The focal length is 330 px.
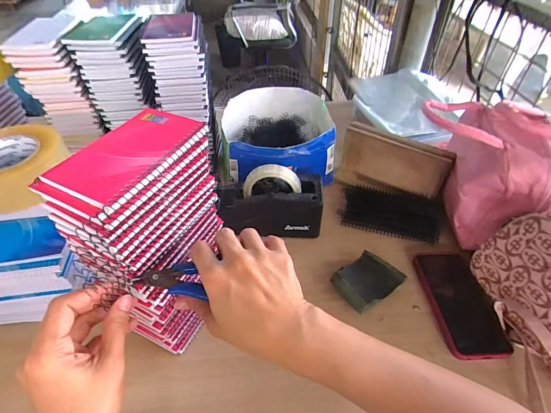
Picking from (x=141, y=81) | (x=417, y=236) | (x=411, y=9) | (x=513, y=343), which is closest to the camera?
(x=513, y=343)

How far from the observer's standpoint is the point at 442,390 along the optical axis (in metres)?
0.25

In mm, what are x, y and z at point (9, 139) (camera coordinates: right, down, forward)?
(-367, -93, 449)

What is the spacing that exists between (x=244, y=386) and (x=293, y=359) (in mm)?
203

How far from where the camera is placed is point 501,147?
1.517 feet

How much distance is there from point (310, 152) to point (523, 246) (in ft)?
1.09

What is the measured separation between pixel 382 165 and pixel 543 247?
29.3 centimetres

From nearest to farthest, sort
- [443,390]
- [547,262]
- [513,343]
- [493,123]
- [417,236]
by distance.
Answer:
[443,390] < [547,262] < [513,343] < [493,123] < [417,236]

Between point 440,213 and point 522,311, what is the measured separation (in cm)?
21.5

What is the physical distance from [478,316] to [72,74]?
0.79 meters

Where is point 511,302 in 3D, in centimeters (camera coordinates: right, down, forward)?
(32.4, 13.2, 45.4)

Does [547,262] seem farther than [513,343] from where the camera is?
No

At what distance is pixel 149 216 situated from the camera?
0.942 feet

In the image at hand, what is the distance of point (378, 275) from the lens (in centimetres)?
50.0

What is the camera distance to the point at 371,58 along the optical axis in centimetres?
179.6

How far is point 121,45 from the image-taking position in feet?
1.76

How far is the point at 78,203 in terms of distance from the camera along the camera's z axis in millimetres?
254

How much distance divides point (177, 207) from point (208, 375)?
0.24 metres

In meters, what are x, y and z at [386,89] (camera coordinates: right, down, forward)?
(0.324, -0.344, 0.964)

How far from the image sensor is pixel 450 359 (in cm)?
43.6

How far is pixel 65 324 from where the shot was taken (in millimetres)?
243

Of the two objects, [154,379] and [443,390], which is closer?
[443,390]

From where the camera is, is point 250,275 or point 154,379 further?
point 154,379
